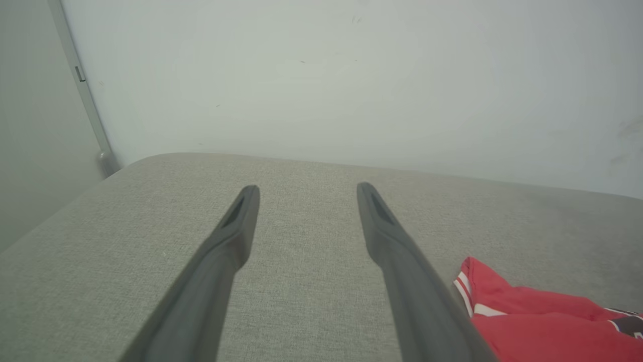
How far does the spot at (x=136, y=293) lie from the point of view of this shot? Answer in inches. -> 8.6
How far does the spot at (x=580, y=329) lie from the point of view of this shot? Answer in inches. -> 7.2
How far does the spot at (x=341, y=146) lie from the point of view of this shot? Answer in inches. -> 26.1
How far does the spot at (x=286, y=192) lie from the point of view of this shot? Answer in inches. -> 14.7
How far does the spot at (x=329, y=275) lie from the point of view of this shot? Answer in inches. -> 9.8
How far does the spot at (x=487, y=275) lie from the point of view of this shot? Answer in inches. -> 9.2
